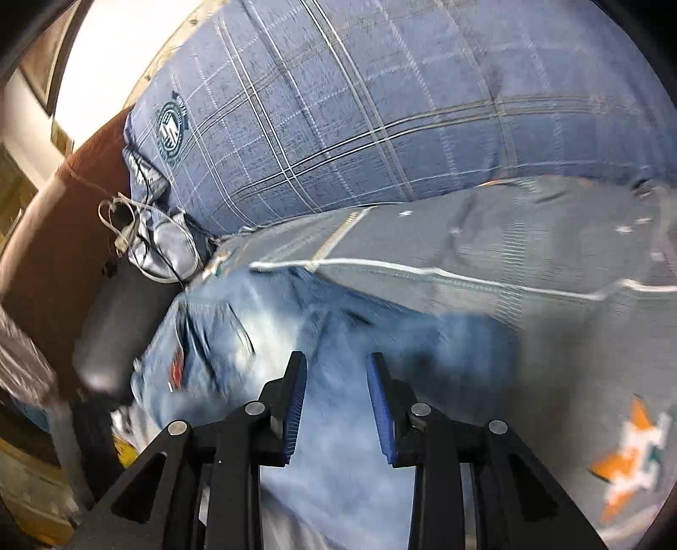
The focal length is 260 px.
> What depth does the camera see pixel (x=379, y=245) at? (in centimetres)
Approx. 29.1 centimetres
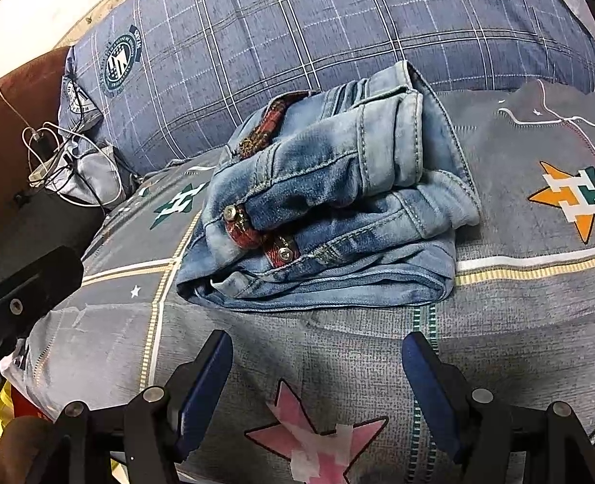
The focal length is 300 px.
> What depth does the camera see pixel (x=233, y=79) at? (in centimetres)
Approx. 47.6 centimetres
